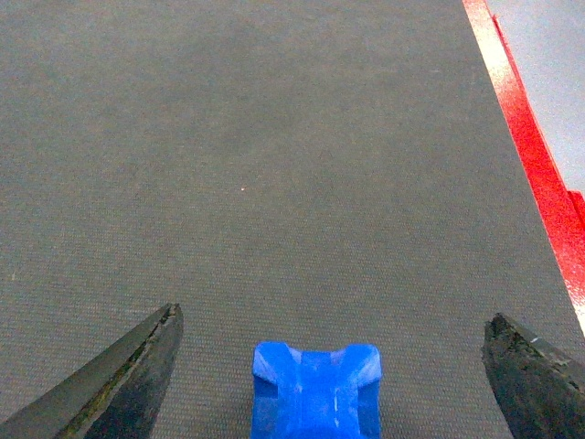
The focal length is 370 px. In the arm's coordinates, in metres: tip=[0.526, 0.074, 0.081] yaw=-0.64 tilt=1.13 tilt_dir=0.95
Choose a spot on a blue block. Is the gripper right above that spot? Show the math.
Blue block: pixel (312, 395)
Spot straight below the gripper: (327, 344)
Offset right in the picture ≈ -0.005 m
Offset up in the picture ≈ -0.018 m
Picture right, in the arm's axes = (cos(yaw), sin(yaw)) = (cos(-0.64), sin(-0.64)) = (0.802, -0.597)
Picture up, in the arm's axes = (-sin(yaw), cos(yaw)) = (0.597, 0.802)
Move = offset right * picture right + offset up * picture up = -0.005 * (0.802, -0.597) + (-0.018) * (0.597, 0.802) = (-0.015, -0.011) m
Target = tip + move = (0.526, 0.074) + (-0.015, -0.011) = (0.511, 0.063) m
Distance to move = sqrt((-0.015)^2 + (-0.011)^2) = 0.019 m
Lined up (within 0.02 m)? 0.019 < 0.02, so yes
